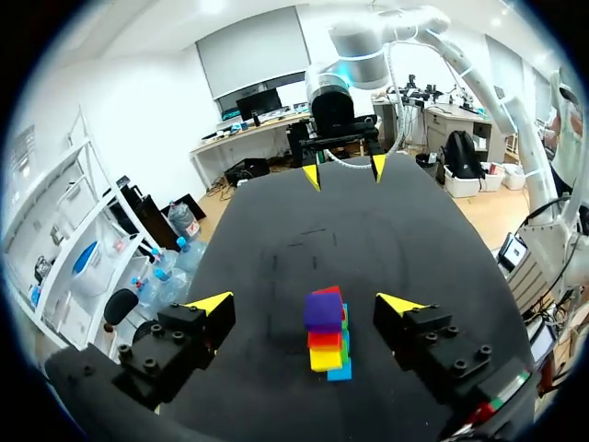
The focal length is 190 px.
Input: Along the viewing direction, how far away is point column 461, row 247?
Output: 0.30 meters
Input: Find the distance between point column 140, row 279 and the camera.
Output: 0.97 meters
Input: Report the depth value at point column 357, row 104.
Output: 1.71 meters
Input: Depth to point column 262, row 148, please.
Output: 3.06 meters
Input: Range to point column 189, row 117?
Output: 2.20 meters
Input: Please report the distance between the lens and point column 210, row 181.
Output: 2.84 meters
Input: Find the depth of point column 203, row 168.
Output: 2.65 meters
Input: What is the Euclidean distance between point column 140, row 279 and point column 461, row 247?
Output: 1.67 meters
